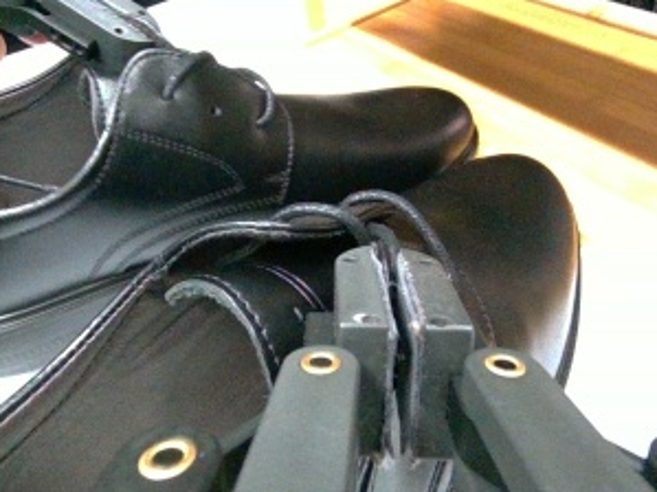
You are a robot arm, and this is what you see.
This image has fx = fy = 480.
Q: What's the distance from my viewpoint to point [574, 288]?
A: ~195 millimetres.
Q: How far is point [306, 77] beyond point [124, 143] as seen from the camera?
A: ~226 millimetres.
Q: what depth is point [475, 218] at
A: ~180 millimetres.
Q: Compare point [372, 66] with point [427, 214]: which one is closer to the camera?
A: Point [427, 214].
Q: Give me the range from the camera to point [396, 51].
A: ~388 millimetres.
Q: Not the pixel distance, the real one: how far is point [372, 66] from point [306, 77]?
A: ~53 millimetres.
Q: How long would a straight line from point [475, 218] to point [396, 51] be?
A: ~256 millimetres.
